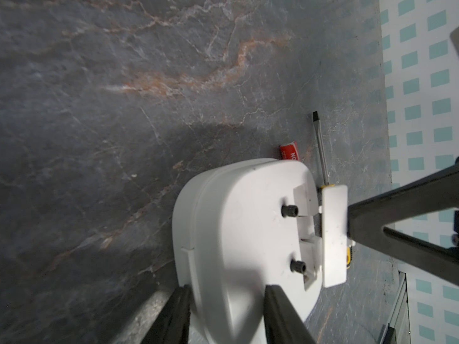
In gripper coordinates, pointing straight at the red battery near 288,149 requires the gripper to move up.
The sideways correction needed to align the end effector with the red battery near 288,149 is 5.4 cm to the right.
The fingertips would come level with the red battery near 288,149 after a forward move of 10.4 cm.
